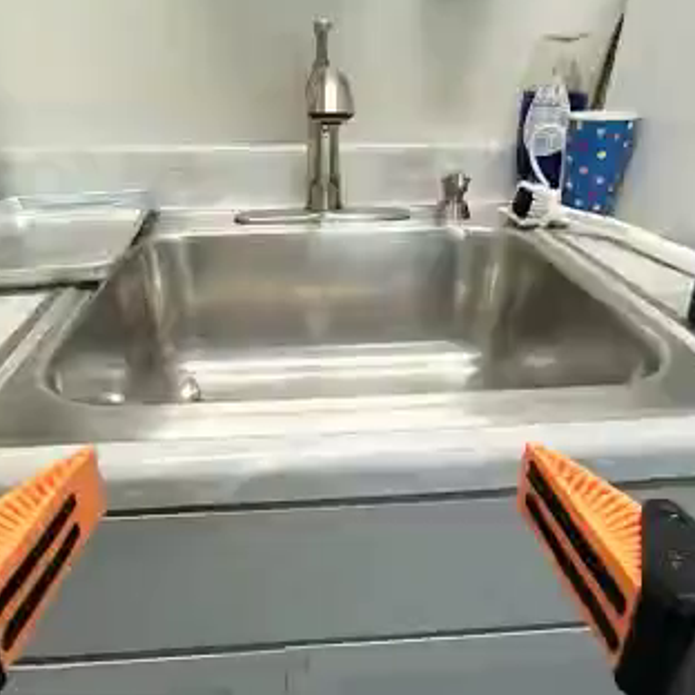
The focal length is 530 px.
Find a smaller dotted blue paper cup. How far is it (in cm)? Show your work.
Location: (604, 136)
Edge pixels: (589, 211), (607, 110)
Size in pixels = √((607 - 589)² + (211 - 110)²) = 103 px
Physical size ≈ 13.0 cm
Distance from the camera = focal length · physical size / size in pixels = 530 · 13.0 / 103 = 66.9 cm
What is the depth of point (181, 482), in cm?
34.8
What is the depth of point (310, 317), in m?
0.798
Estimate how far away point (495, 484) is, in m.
0.364
